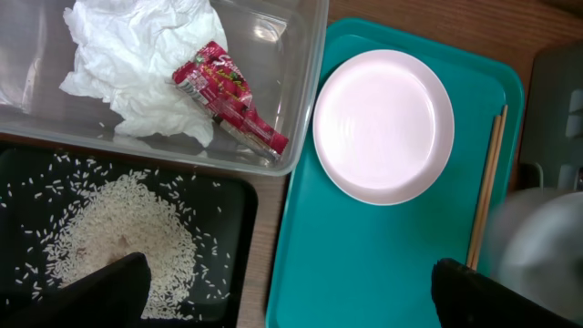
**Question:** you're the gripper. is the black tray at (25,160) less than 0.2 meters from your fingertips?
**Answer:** no

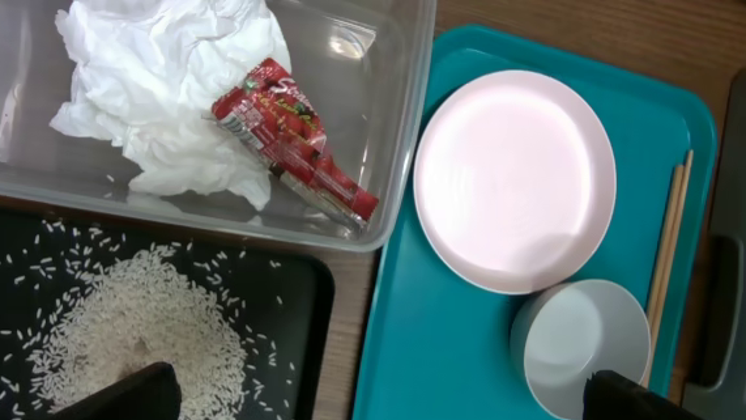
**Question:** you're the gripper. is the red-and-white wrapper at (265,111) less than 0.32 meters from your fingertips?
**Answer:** yes

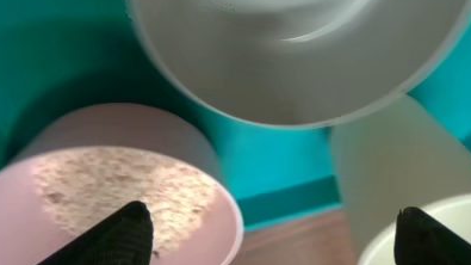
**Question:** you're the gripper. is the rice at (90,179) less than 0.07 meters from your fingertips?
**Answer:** no

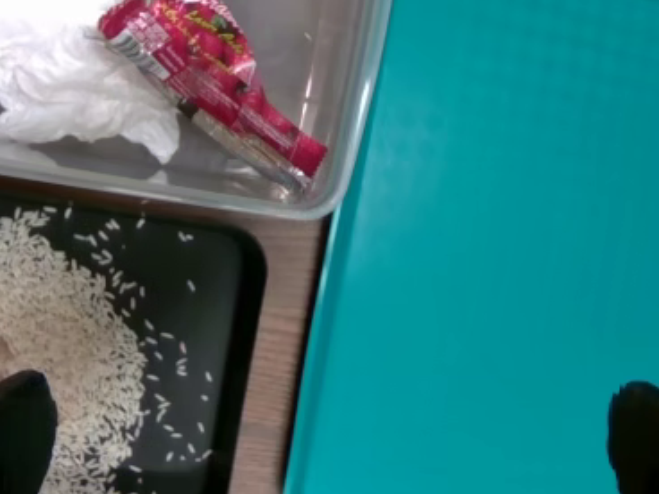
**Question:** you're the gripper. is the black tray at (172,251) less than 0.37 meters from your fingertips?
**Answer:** yes

